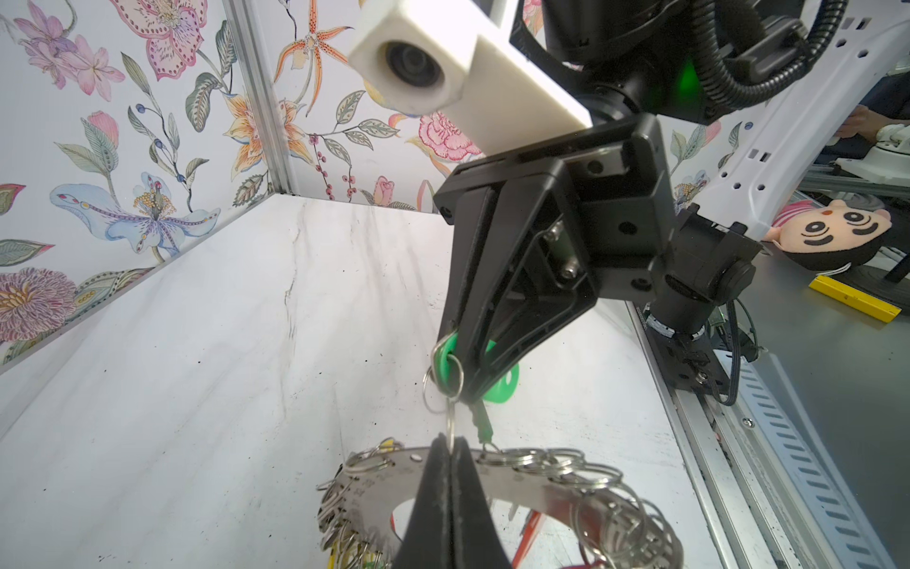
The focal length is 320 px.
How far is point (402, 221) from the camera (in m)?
0.640
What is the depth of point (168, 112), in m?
0.511
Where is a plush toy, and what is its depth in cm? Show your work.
Location: (826, 250)
Opposite edges: (826, 206), (829, 270)
Apparent size = sqrt((829 - 826)**2 + (270 - 206)**2) = 64 px
Physical size ~ 10.0 cm
Distance = focal length * physical size / apparent size = 320 * 10.0 / 64 = 50.0 cm
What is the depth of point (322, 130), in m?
0.703
